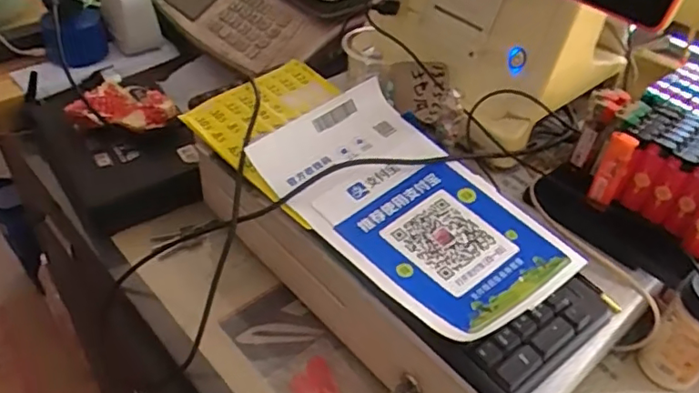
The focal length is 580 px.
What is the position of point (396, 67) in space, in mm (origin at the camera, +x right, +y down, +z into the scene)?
(47, -130, 592)

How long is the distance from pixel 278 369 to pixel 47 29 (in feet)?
1.911

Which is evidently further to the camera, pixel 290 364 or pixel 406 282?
pixel 290 364

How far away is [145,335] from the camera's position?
2.040 ft

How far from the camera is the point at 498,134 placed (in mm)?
561

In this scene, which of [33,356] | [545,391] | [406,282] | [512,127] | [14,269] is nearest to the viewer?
[545,391]

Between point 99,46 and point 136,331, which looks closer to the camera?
point 136,331

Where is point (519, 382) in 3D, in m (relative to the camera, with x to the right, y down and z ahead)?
(0.112, 0.123, 0.386)

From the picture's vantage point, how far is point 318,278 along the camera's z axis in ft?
1.710

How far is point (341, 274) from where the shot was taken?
1.582ft

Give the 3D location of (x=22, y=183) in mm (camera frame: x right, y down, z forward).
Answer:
(-414, -17, 739)

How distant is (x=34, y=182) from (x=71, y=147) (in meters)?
0.086

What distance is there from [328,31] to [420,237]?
0.368 metres

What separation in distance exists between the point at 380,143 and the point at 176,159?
0.253 m

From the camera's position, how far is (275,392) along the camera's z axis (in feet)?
1.670

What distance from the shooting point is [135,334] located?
24.93 inches

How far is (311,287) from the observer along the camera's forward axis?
0.551 m

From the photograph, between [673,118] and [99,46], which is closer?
[673,118]

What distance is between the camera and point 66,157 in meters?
0.681

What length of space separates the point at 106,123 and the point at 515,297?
0.492m

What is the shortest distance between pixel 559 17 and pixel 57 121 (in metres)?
0.560

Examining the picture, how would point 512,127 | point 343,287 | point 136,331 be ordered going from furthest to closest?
point 136,331 → point 512,127 → point 343,287

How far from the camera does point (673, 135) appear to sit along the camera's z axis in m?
0.488
